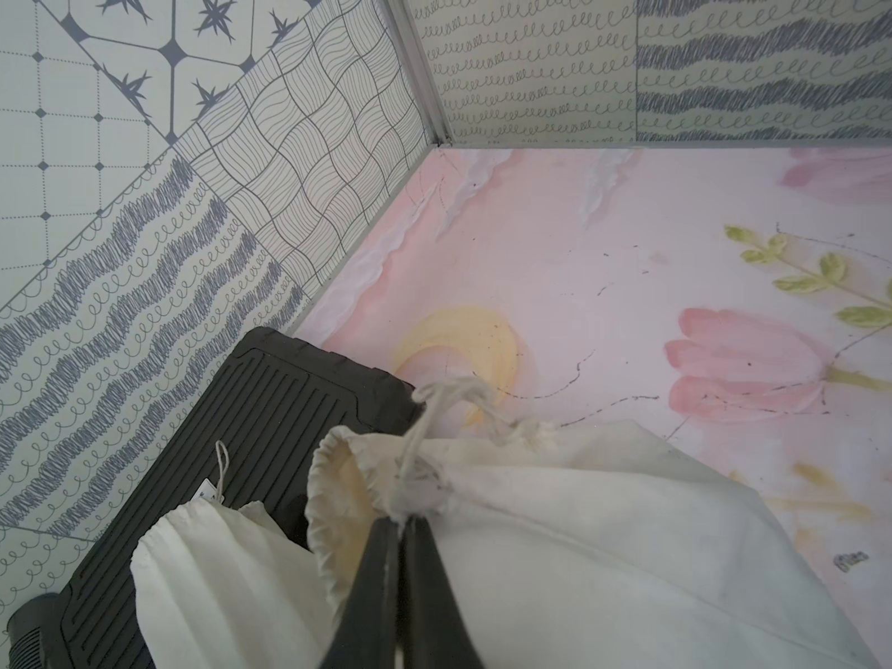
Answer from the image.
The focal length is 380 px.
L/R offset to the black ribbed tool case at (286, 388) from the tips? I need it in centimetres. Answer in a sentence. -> To be in line with the black ribbed tool case at (286, 388), the fingertips should slide 12.2 cm to the left.
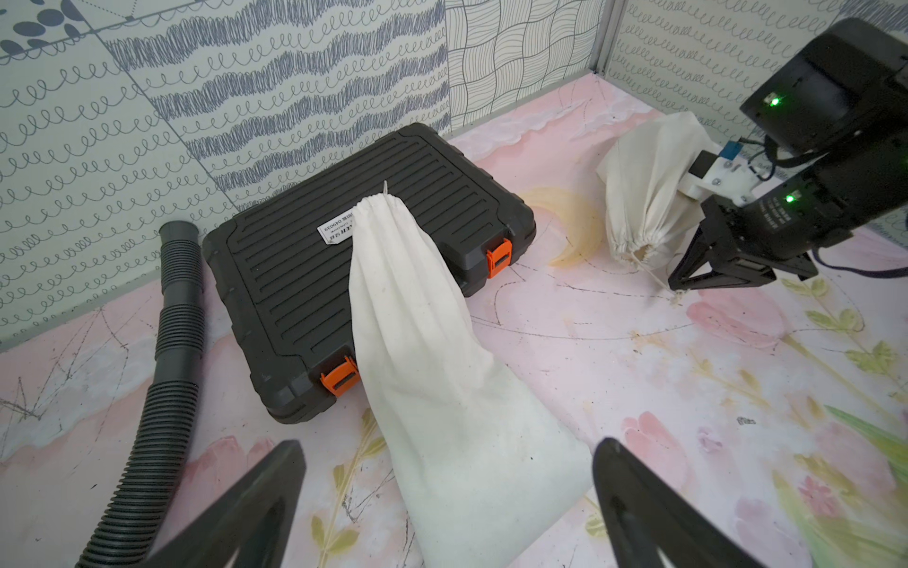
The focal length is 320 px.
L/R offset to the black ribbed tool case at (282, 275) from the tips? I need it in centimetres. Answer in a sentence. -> To be in line with the black ribbed tool case at (282, 275), the fingertips should slide 19.5 cm to the left.
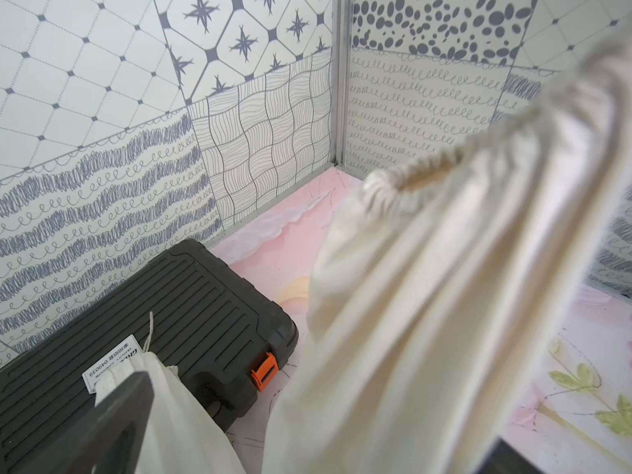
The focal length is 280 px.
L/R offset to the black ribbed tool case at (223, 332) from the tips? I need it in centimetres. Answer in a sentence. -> To be in line with the black ribbed tool case at (223, 332), the fingertips should slide 7.3 cm to the left.
